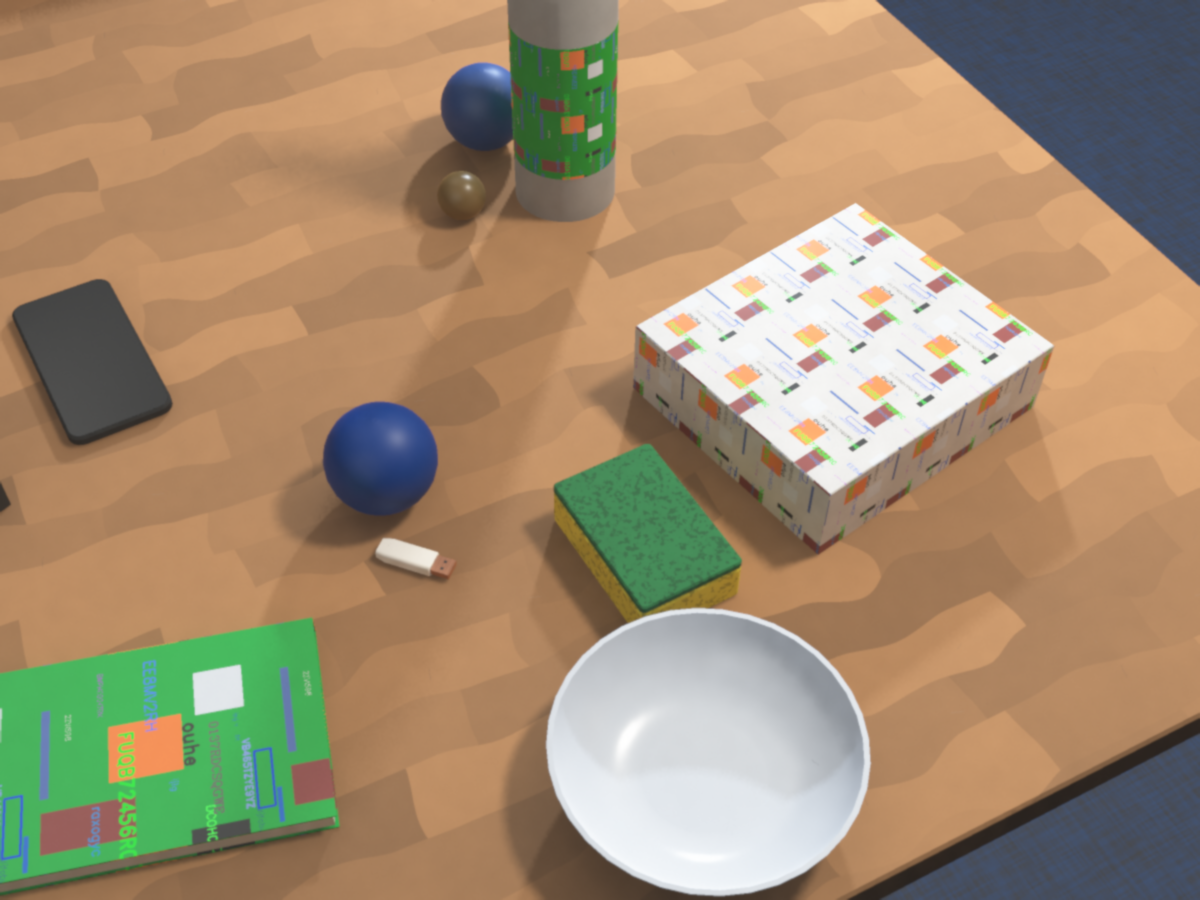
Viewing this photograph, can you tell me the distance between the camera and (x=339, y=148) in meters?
1.158

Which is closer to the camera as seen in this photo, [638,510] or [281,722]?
[281,722]

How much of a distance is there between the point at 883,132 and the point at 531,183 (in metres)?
0.297

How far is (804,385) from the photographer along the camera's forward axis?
0.913 m

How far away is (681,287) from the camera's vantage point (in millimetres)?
1056

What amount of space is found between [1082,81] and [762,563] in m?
2.070

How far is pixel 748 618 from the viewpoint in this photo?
822mm

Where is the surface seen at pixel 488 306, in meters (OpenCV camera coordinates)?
(-0.079, -0.101, 1.042)

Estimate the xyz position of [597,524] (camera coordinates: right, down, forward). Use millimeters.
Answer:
(-1, 44, 872)

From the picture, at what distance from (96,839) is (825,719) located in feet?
1.274

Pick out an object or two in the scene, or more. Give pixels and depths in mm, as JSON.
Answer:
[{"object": "plug", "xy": [415, 558], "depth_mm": 886}, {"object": "bowl", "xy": [708, 751], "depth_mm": 807}]

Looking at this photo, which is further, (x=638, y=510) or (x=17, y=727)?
(x=638, y=510)

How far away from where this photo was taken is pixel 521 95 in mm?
1033

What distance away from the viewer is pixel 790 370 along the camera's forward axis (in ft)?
3.022

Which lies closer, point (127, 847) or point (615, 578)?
point (127, 847)

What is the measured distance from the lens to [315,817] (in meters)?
0.769

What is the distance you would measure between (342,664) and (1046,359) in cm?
48.0

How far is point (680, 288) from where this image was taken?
1.055 metres
